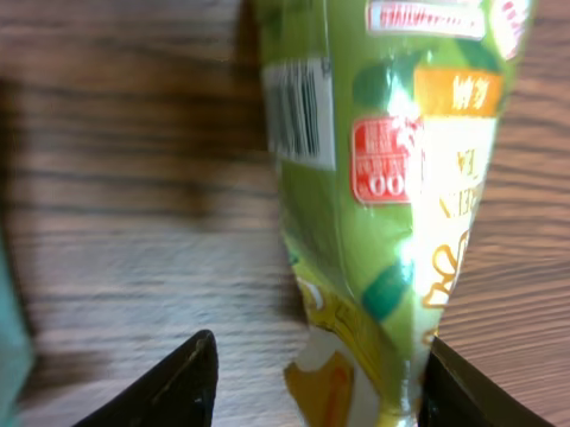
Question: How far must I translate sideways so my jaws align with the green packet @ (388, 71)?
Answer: That's 0.013 metres to the right.

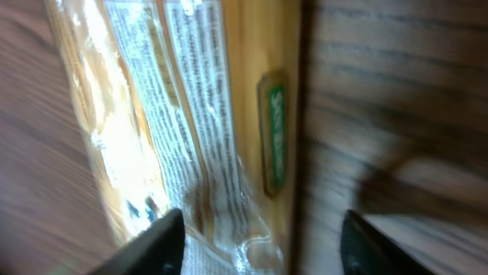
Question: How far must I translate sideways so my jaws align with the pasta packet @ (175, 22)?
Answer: That's 0.021 metres to the left.

